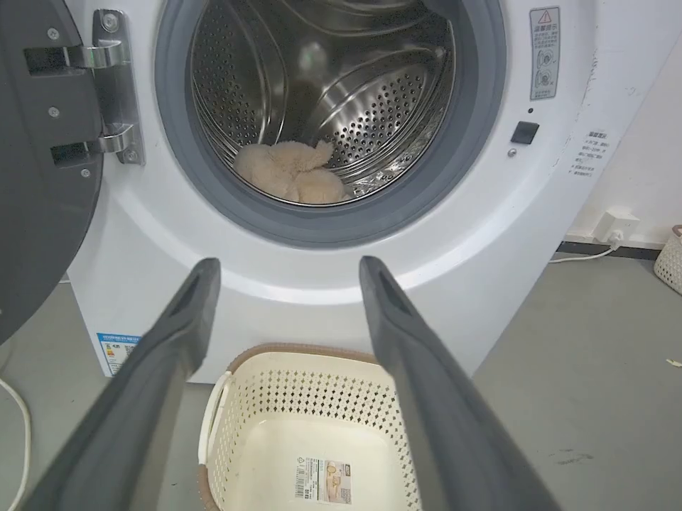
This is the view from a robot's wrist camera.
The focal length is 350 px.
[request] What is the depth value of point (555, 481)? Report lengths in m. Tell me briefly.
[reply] Point (555, 481) lies at roughly 0.581 meters from the camera.
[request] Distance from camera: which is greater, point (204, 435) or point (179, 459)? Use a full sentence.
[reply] Of point (204, 435) and point (179, 459), the camera is farther from point (179, 459).
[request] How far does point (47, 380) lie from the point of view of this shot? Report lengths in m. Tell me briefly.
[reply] The camera's distance to point (47, 380) comes out to 0.533 meters.
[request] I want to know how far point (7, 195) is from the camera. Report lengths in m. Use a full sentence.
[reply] The estimated depth of point (7, 195) from the camera is 0.243 meters.
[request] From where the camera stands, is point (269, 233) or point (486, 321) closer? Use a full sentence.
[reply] Out of point (269, 233) and point (486, 321), closest to the camera is point (269, 233).
